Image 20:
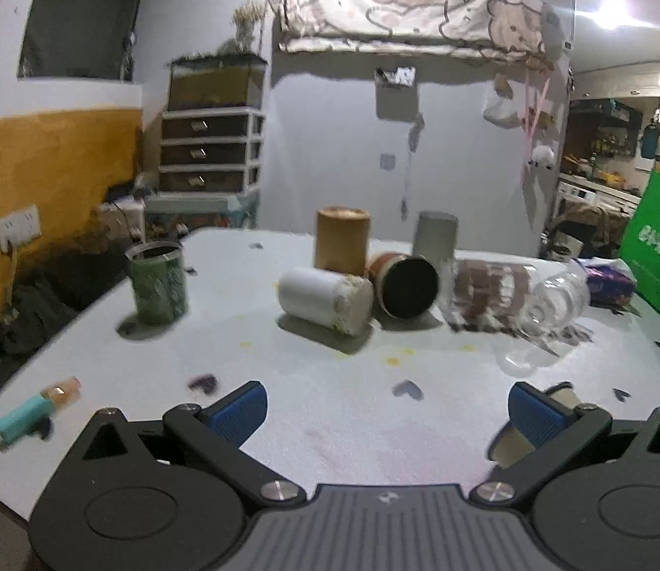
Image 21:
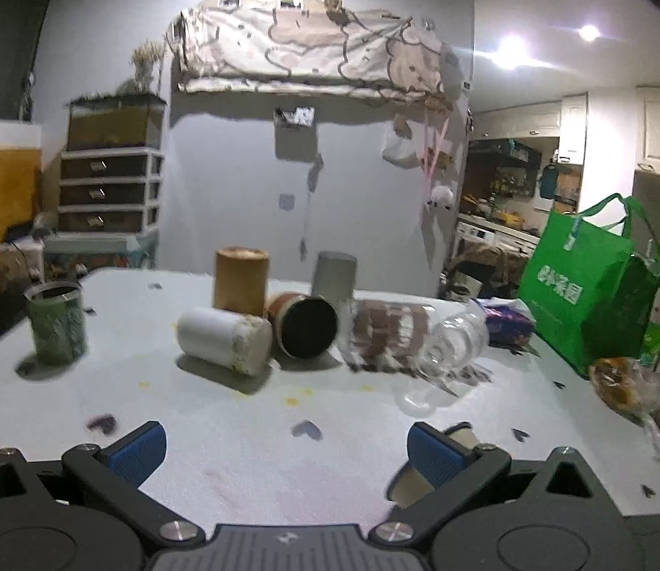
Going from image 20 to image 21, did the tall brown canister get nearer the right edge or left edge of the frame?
Left edge.
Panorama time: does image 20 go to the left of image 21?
Yes.
